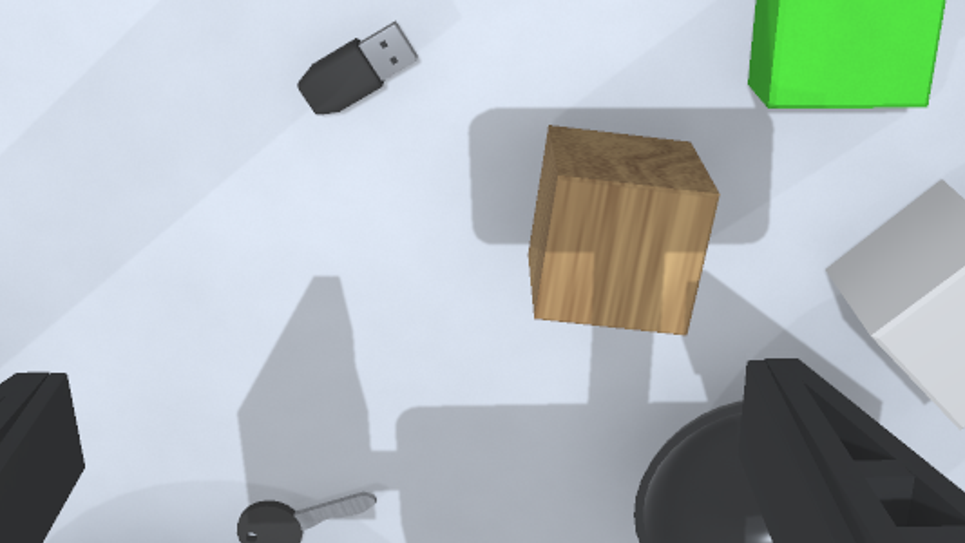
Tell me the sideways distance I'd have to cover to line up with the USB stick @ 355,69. Left by 2.4cm
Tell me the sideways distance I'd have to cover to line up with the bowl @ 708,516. Right by 8.9cm
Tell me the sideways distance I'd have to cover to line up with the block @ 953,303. Right by 13.8cm
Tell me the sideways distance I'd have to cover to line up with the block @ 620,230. Right by 4.7cm
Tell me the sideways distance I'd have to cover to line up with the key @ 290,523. Left by 5.5cm
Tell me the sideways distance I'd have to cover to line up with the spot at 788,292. Right by 10.8cm
